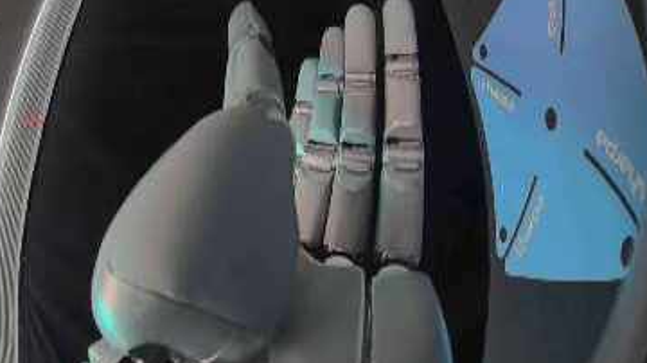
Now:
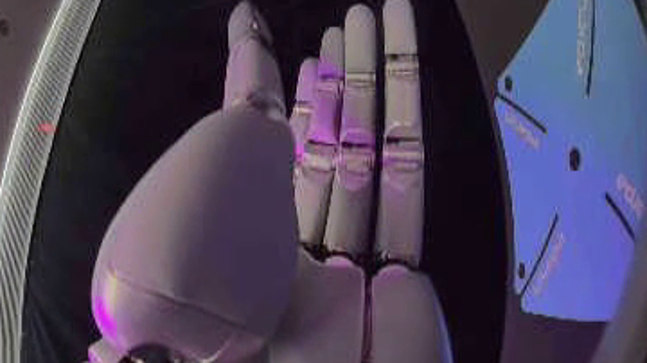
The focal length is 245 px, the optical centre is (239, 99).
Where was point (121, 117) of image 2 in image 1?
[109, 108]
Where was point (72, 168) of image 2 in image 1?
[62, 161]
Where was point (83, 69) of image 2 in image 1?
[70, 61]
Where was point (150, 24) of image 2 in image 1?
[136, 13]
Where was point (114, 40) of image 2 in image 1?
[100, 31]
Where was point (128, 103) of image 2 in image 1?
[116, 93]
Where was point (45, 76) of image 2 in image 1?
[32, 70]
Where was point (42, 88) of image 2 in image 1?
[29, 83]
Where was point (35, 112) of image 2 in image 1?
[22, 106]
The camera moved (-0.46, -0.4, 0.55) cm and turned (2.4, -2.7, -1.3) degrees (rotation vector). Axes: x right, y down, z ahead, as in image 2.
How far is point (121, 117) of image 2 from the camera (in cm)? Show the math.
In image 1: (109, 108)
Lens distortion: too large to triangulate
Depth by eye ≈ 85.8 cm
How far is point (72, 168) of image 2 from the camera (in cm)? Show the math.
In image 1: (62, 161)
Lens distortion: too large to triangulate
Depth by eye ≈ 89.6 cm
